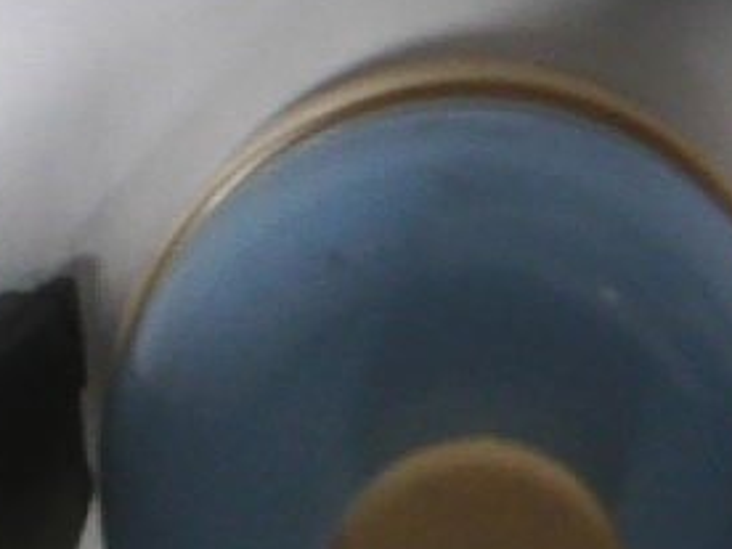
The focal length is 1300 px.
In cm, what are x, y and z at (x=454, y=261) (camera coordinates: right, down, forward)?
(0.7, -0.1, 9.8)

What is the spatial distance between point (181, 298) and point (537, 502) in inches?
1.31

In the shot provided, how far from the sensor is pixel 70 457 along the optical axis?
0.121m

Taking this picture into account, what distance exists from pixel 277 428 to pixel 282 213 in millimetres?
16

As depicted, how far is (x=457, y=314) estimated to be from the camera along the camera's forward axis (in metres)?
0.096

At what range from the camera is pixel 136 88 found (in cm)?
12.6

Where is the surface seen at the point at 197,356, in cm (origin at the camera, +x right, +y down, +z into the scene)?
(-1.3, 0.6, 10.4)

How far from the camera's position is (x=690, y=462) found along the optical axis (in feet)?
0.311

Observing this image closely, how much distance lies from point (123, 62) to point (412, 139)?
1.40 inches

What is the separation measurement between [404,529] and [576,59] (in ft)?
0.164

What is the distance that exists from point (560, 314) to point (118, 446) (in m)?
0.038

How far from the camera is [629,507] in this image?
94 millimetres

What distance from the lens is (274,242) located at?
4.03 inches

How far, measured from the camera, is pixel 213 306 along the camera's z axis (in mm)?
103

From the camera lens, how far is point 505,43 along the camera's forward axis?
122mm

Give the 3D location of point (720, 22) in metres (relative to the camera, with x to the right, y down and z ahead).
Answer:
(0.034, -0.024, 0.119)

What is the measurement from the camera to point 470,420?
0.308 ft

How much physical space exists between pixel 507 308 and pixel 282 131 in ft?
0.120
